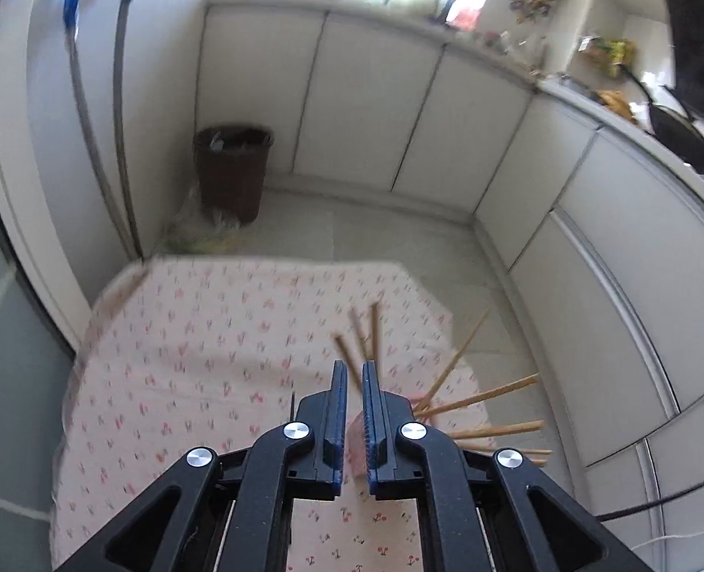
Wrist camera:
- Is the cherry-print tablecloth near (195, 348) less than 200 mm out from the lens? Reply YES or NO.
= NO.
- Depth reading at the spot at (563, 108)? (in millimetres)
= 725
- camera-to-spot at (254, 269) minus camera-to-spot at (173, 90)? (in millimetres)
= -157
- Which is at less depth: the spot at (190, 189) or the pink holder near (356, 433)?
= pink holder near (356, 433)
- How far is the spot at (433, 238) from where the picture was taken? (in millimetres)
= 1224
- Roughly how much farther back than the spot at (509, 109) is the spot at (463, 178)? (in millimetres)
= 238
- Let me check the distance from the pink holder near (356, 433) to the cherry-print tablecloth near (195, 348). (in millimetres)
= 245
